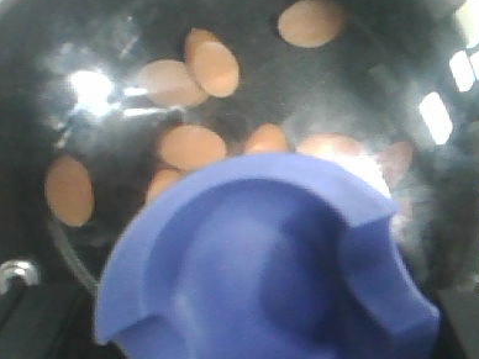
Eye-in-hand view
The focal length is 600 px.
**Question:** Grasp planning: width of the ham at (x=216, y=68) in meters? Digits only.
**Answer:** 0.017

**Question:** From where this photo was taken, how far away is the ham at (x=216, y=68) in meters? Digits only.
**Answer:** 0.226

